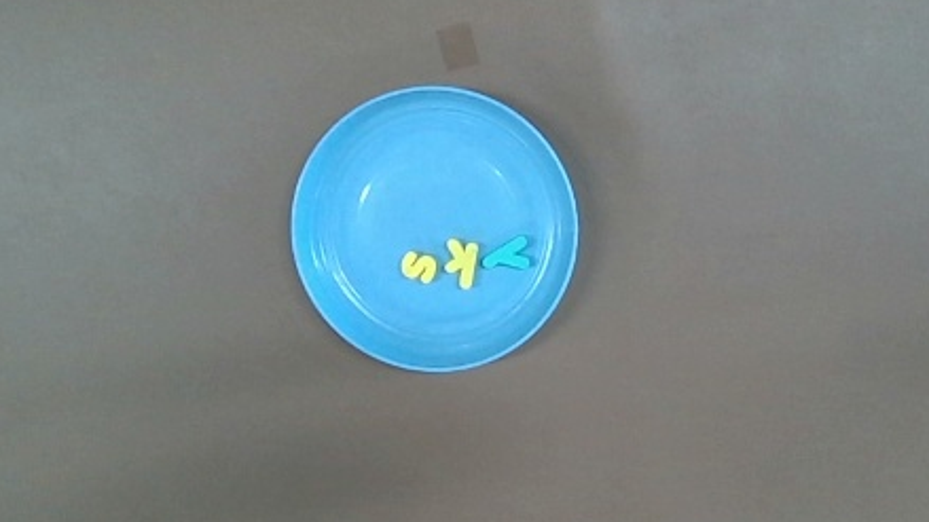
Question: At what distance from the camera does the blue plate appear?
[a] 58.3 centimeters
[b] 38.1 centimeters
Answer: a

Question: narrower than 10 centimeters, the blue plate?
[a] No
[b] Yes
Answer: a

